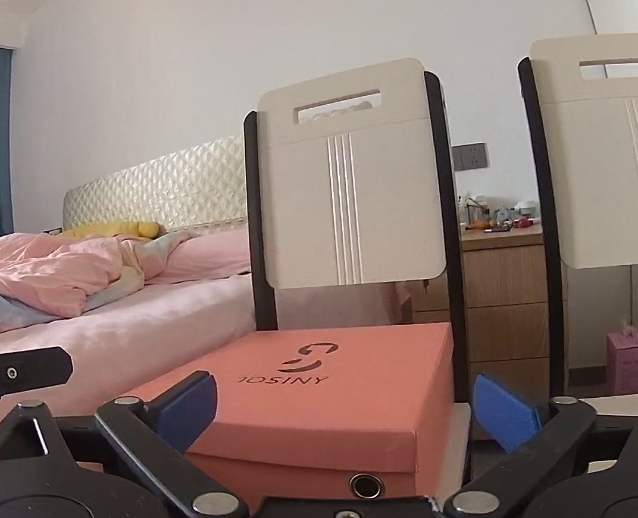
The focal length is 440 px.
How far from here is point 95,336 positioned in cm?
53.2

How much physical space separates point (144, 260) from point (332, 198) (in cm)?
79.0

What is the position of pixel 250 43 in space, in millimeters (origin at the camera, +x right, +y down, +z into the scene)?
(-298, -896, 1686)

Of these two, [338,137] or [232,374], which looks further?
[338,137]

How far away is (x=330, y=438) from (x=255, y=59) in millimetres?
1698

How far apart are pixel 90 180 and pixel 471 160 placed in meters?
1.907

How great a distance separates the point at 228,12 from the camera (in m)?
1.720

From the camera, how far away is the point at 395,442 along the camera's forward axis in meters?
0.284

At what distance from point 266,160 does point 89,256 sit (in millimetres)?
611

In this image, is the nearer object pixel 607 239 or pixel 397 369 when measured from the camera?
pixel 397 369

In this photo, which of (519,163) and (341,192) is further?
(519,163)

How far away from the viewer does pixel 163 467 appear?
6.5 cm

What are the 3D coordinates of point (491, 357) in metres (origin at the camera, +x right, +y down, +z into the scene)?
(0.432, 0.247, 1.038)

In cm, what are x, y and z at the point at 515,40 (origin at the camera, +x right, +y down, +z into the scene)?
(65.6, -75.3, 127.3)

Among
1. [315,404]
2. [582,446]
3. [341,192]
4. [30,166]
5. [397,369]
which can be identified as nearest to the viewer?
[582,446]

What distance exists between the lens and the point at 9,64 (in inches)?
98.46

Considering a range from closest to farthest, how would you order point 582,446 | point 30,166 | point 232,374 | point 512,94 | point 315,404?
point 582,446 < point 315,404 < point 232,374 < point 512,94 < point 30,166

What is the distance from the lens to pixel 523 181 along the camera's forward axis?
1330 millimetres

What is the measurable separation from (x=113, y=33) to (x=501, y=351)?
2.398m

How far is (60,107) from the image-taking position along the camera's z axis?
7.410 feet

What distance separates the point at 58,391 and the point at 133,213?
1646mm

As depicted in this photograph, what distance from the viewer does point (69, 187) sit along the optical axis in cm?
224.8

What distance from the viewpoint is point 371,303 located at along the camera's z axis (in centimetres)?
116.7
